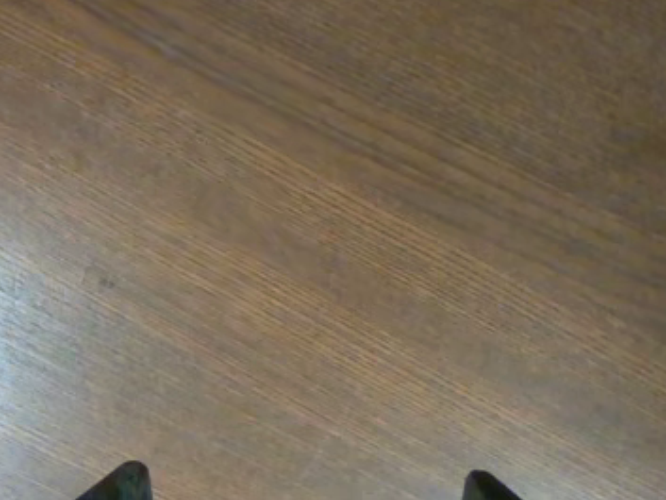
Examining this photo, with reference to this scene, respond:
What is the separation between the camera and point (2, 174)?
261 millimetres

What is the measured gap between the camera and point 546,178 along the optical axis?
0.249 meters

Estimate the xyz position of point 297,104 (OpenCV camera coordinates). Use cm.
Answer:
(-1.5, -5.9, 25.2)

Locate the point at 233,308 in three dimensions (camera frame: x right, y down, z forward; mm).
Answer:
(-43, 25, 260)

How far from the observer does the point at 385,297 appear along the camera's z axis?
0.256 metres

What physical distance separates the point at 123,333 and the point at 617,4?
0.241 metres

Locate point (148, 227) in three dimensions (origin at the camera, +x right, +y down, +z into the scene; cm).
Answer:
(-7.9, -0.9, 25.9)

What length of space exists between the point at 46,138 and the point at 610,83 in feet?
0.757

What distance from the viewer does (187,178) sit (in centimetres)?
25.6

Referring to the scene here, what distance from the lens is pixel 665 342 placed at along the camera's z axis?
251 millimetres

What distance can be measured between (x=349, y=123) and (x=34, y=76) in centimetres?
13.4

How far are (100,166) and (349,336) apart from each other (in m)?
0.127

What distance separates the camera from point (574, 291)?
0.826 feet

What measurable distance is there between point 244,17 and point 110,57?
0.058m

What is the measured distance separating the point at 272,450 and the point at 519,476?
0.352 ft

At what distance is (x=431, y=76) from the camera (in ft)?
0.813

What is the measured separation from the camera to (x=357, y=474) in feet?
0.864

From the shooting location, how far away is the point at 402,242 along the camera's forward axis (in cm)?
25.4
